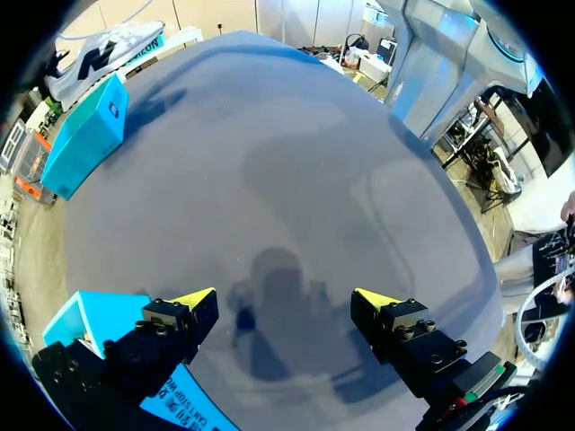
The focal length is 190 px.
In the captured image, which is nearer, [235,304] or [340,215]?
[235,304]

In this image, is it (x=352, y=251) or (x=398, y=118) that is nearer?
(x=352, y=251)

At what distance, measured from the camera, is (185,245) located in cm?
25.9

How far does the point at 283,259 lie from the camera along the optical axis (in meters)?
0.26

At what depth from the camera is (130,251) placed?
0.25m

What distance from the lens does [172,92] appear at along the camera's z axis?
0.40m

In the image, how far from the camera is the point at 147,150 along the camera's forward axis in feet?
1.06

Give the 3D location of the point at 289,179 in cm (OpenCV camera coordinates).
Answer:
(0.6, -6.5, 29.8)

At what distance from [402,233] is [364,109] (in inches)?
11.72

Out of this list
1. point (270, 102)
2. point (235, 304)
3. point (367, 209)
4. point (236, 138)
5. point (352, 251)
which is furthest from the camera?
point (270, 102)

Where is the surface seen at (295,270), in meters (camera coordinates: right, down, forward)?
(0.012, 0.069, 0.253)

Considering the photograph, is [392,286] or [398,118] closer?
[392,286]

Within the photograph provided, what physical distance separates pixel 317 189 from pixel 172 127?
1.174 ft

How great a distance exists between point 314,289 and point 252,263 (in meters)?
0.09

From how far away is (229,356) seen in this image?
0.21 m

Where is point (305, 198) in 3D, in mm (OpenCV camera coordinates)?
(29, -32, 287)

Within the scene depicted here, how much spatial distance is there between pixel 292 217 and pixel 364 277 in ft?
0.45

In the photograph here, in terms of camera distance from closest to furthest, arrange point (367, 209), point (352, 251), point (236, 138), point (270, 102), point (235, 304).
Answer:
1. point (235, 304)
2. point (352, 251)
3. point (367, 209)
4. point (236, 138)
5. point (270, 102)

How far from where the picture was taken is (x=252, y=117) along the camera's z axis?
34.6 centimetres

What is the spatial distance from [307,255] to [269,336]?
4.97 inches

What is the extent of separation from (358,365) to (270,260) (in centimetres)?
21.0

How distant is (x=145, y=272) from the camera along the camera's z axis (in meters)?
0.24

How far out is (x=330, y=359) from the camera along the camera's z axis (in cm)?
21.0
